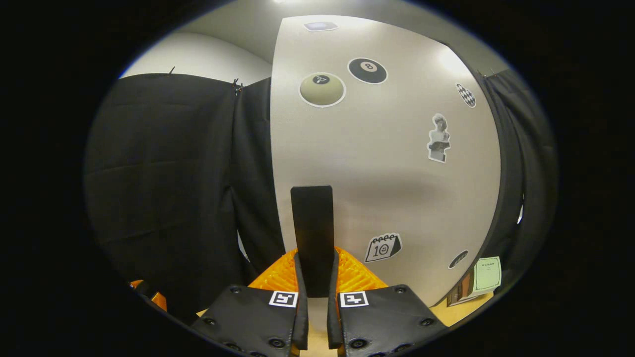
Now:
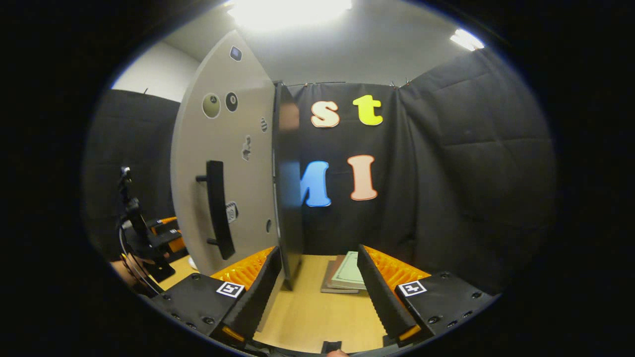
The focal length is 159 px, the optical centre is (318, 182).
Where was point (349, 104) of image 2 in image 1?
hidden
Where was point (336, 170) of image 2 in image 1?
hidden
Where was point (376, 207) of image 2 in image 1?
hidden
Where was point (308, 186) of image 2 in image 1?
hidden
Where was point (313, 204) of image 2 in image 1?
hidden
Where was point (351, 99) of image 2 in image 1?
hidden
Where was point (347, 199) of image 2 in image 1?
hidden
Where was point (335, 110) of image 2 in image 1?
hidden
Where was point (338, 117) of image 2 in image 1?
hidden
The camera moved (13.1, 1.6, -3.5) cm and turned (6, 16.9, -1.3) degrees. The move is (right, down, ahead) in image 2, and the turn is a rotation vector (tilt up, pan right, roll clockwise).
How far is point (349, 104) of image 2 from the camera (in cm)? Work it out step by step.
In image 1: hidden, so can't triangulate
Depth by eye ≈ 88.5 cm
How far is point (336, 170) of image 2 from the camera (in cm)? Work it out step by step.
In image 1: hidden, so can't triangulate
Depth by eye ≈ 86.3 cm
